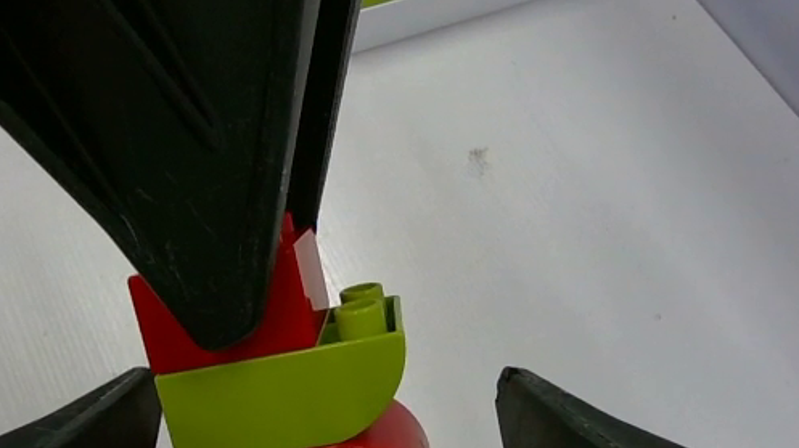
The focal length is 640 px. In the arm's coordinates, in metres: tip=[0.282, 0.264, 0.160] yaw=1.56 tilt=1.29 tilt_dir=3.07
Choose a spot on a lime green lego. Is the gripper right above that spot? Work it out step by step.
Lime green lego: at (293, 400)
Spot straight below the gripper: (325, 381)
Gap right in the image ≈ -0.012 m
Gap up in the image ≈ -0.013 m
Image right, in the arm's axes = (cos(yaw), sin(yaw)) = (cos(1.56), sin(1.56)) = (0.011, 1.000)
Image up, in the arm's axes = (-sin(yaw), cos(yaw)) = (-1.000, 0.011)
Move = gap right * image right + gap up * image up = -0.012 * (0.011, 1.000) + (-0.013) * (-1.000, 0.011) = (0.013, -0.012) m
Goal = tip + move = (0.282, 0.264) + (0.013, -0.012) = (0.295, 0.252) m
Length of the move = sqrt(0.013^2 + (-0.012)^2) = 0.018 m
Lined up (within 0.02 m)? 0.018 < 0.02, so yes
